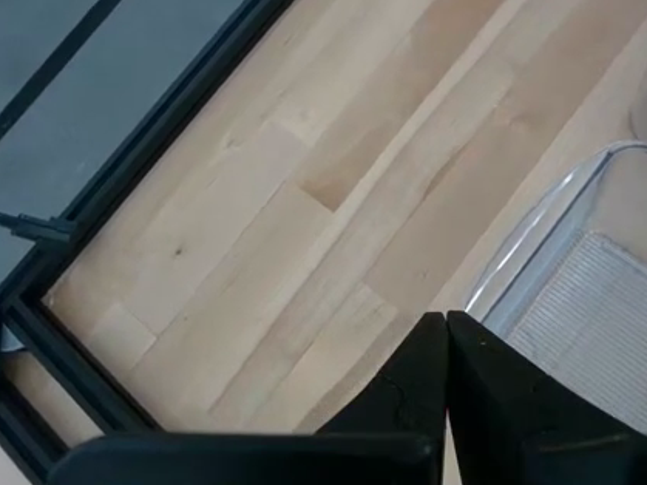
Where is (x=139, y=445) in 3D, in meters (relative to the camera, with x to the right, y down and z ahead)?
(-0.013, 0.014, 0.037)

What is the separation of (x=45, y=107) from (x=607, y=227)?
5.311ft

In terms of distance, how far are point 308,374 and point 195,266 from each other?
117mm

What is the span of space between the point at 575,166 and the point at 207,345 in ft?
0.926

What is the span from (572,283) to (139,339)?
11.89 inches

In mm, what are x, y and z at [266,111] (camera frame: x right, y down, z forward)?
(-42, -100, 394)

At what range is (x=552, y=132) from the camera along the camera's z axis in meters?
0.327

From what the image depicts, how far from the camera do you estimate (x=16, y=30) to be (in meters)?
1.652

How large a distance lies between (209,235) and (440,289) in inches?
6.87

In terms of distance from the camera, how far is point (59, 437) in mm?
370

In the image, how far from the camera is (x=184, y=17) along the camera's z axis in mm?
1482

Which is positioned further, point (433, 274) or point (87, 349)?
point (87, 349)

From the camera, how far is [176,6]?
59.03 inches

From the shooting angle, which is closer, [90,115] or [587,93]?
[587,93]

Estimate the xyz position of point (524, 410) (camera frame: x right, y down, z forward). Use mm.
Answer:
(26, 21, 61)

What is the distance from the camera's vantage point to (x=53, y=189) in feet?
4.806

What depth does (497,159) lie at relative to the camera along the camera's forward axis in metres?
0.333

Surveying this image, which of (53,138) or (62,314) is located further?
(53,138)

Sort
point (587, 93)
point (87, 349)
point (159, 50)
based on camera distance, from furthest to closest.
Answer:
point (159, 50), point (87, 349), point (587, 93)

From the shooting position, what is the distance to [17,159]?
1.526 meters

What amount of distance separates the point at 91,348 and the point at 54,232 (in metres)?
0.088

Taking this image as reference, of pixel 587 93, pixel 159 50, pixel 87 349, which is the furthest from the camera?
pixel 159 50

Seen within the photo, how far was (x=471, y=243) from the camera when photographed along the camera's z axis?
1.069 feet
